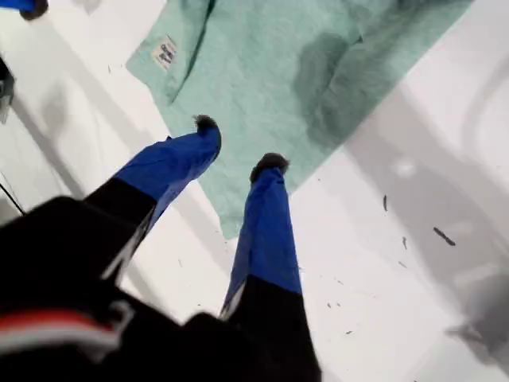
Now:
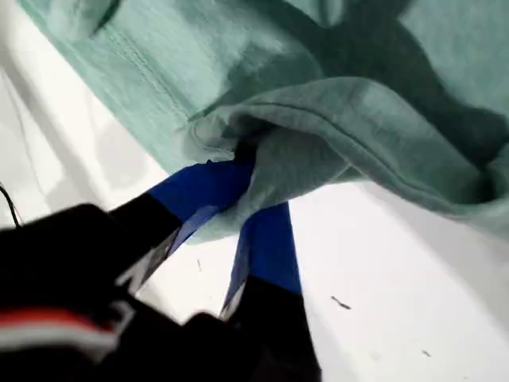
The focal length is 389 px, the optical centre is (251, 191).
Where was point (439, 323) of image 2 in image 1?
[311, 242]
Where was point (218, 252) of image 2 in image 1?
[192, 246]
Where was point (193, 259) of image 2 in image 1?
[177, 258]
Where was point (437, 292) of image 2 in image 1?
[304, 221]
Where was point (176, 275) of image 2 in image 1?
[167, 278]
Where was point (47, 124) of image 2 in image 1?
[78, 184]
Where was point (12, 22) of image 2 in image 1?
[59, 119]
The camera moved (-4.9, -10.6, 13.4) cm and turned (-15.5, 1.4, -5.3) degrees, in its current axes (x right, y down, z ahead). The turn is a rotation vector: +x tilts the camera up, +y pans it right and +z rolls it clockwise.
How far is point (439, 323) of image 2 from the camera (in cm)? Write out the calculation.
Same point in image 1: (311, 242)
Lens distortion: small
Without the rotation = (311, 242) rotated by (15.5, -1.4, 5.3) degrees = (301, 141)
Parallax in y = 141 - 323 = -182 px
Pixels from centre = 141 - 191 = -50 px
Depth = (focal length * move down - pixels from centre * move ahead) / parallax = (389 * (-10.6) - (-50) * 13.4) / (-182) = (-4123.4 - (-670)) / (-182) = -3453.4 / (-182) = 19.0 cm
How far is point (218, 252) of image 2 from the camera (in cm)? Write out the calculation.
Same point in image 1: (192, 246)
Lens distortion: small
Without the rotation = (192, 246) rotated by (15.5, -1.4, 5.3) degrees = (182, 134)
Parallax in y = 134 - 252 = -118 px
Pixels from centre = 134 - 191 = -57 px
Depth = (focal length * move down - pixels from centre * move ahead) / parallax = (389 * (-10.6) - (-57) * 13.4) / (-118) = (-4123.4 - (-763.8)) / (-118) = -3359.6 / (-118) = 28.5 cm
